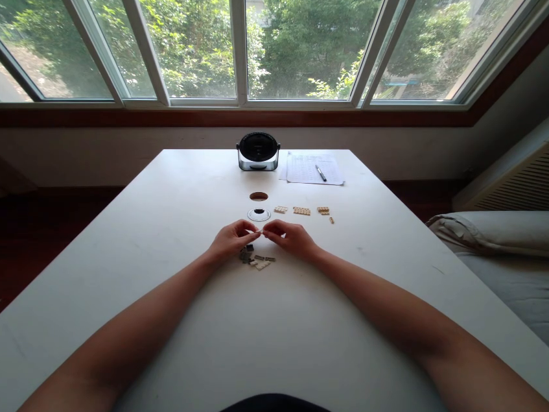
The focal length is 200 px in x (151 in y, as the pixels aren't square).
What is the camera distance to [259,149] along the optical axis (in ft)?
2.385

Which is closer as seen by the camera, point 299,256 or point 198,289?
point 198,289

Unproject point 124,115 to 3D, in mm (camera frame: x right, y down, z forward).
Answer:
(-963, -771, 1185)

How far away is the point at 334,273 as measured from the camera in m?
0.408

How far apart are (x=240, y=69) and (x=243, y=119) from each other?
384 millimetres

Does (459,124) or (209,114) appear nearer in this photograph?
(209,114)

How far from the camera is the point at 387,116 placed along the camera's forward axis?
1.414 meters

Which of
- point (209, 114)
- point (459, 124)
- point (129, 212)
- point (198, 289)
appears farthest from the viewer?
point (459, 124)

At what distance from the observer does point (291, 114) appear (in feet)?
4.360

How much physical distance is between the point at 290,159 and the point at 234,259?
2.039 ft

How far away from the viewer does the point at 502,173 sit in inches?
61.00

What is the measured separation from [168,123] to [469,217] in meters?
1.870

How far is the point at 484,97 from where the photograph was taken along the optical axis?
1358 millimetres

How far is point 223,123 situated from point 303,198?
1164 millimetres

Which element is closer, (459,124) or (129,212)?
(129,212)

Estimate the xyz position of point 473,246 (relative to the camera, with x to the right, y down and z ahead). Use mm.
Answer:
(902, 240, 1001)

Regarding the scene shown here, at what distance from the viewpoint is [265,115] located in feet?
4.390

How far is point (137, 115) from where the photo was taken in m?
1.198

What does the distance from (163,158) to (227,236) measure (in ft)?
2.352

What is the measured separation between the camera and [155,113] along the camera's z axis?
1.195m

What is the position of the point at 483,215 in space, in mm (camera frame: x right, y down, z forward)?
(942, 52, 984)

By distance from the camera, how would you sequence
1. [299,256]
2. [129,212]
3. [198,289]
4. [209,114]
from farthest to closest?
[209,114]
[129,212]
[299,256]
[198,289]

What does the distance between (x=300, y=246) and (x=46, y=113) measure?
1813mm
